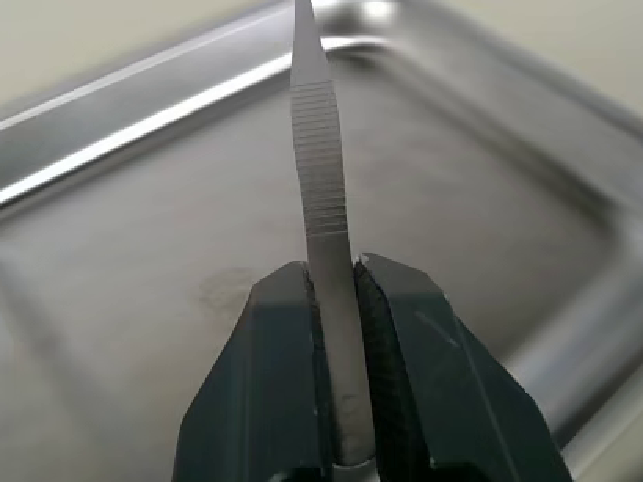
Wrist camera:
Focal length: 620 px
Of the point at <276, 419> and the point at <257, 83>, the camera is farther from the point at <257, 83>.
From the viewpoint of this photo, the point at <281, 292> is 8.3 centimeters away.
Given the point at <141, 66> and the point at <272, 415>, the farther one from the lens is the point at <141, 66>.
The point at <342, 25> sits 29.2 centimeters from the camera.
